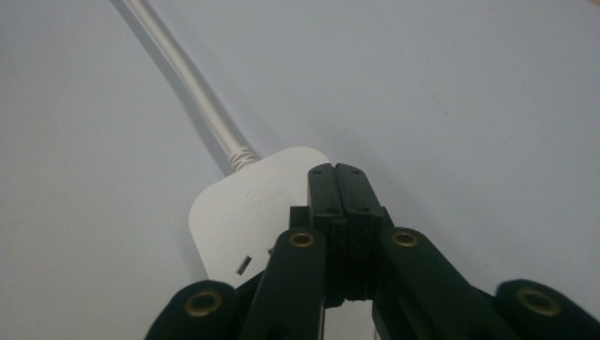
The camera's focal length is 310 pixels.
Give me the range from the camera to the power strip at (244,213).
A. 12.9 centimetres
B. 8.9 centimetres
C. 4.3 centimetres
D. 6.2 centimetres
A. 12.9 centimetres
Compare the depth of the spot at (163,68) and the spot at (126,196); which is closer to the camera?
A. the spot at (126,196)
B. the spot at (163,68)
A. the spot at (126,196)
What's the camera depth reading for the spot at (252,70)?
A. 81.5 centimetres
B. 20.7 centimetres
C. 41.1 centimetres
B. 20.7 centimetres
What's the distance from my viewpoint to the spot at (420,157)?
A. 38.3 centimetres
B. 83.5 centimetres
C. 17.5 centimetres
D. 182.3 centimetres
C. 17.5 centimetres
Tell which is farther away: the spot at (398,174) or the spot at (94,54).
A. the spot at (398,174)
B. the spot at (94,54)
B. the spot at (94,54)
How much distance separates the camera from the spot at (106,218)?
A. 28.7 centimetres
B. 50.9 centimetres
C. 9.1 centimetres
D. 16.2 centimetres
D. 16.2 centimetres
